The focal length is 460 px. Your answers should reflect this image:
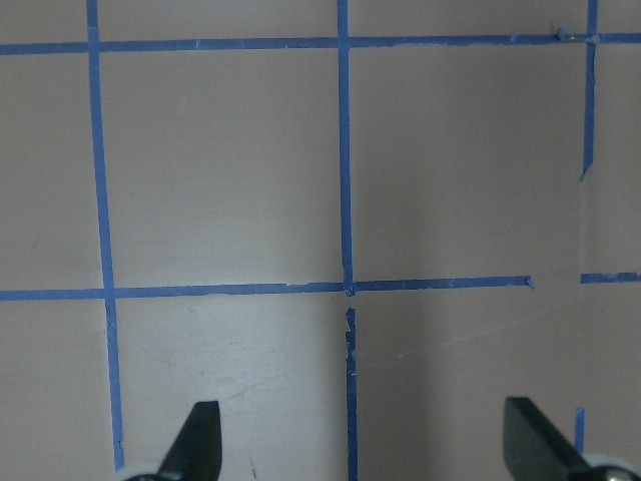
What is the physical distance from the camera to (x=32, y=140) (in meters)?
0.45

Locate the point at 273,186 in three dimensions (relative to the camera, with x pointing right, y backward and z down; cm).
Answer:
(-5.1, -46.1, -5.3)

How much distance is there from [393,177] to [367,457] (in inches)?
11.55

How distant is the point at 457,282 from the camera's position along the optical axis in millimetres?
473

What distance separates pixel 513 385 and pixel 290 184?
1.021 ft

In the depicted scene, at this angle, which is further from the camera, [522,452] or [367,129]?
[367,129]

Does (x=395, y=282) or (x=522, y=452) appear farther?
(x=395, y=282)

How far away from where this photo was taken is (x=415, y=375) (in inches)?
18.94

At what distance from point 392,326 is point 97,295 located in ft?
0.98

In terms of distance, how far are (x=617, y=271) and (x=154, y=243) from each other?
473mm

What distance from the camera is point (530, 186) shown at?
0.47 m

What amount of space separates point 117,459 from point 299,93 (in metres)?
0.42

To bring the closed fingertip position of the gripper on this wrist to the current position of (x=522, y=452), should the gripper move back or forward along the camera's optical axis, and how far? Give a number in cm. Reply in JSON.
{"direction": "back", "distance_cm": 2.9}

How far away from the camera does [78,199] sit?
45.8 cm

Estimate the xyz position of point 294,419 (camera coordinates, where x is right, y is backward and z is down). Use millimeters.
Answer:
(-31, -482, 187)

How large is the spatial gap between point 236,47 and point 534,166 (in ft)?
1.04

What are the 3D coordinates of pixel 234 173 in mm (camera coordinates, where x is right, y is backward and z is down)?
(-89, -459, -65)

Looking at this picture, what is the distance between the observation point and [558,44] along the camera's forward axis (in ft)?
1.49

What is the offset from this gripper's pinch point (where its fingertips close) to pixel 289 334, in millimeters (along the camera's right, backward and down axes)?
(-48, -314, 38)

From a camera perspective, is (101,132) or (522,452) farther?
(101,132)

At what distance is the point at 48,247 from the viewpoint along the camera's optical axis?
0.46 m

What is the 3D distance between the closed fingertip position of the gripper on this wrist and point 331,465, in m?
0.37

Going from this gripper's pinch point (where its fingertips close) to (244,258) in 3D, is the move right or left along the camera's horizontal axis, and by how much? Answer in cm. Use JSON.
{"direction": "left", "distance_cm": 9.2}

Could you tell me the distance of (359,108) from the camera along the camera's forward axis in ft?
1.49

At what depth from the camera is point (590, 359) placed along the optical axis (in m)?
0.48
